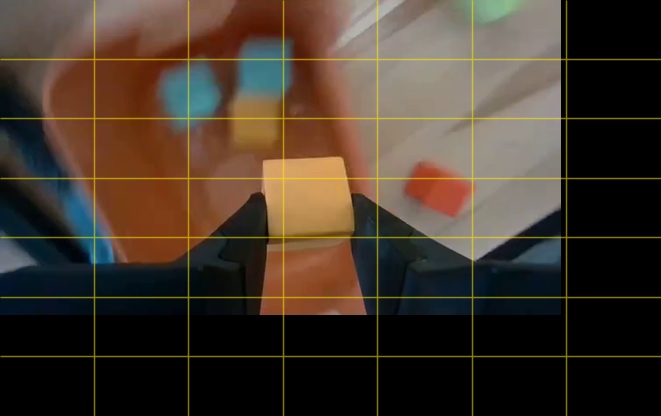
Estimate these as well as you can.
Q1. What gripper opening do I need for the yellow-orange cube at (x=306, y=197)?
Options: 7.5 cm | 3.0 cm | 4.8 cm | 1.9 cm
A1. 3.0 cm

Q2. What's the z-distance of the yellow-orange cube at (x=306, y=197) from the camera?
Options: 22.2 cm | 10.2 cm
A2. 10.2 cm

